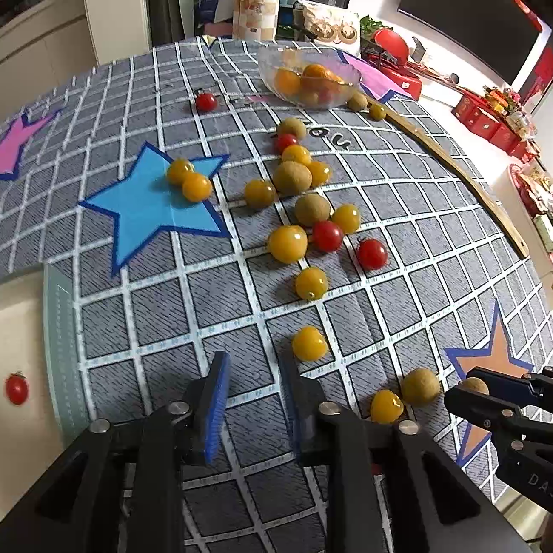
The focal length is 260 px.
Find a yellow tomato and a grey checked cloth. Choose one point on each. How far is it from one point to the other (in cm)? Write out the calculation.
Yellow tomato: pixel (310, 343), depth ≈ 14.1 cm
Grey checked cloth: pixel (176, 323), depth ≈ 15.1 cm
Gap across the image ≈ 7.8 cm
Depth gap = 15.1 - 14.1 = 1.0 cm
Straight-line distance = sqrt(gap across the image^2 + depth gap^2) = sqrt(7.8^2 + 1.0^2) = 7.9 cm
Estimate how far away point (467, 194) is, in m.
0.22
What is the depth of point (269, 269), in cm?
16.8
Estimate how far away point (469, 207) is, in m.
0.21
